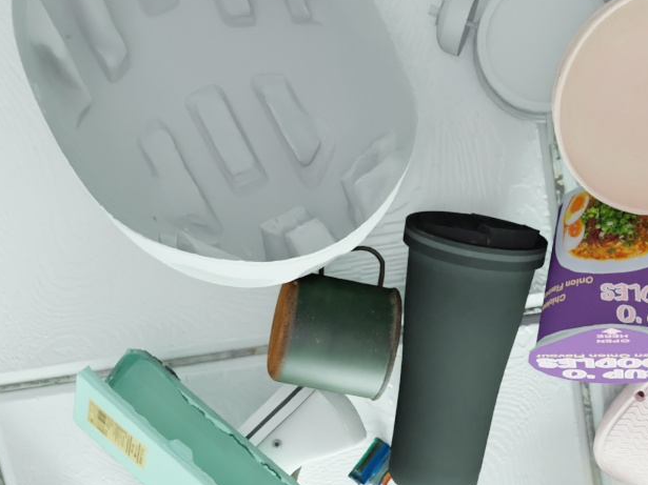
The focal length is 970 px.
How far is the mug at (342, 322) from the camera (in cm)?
70.2
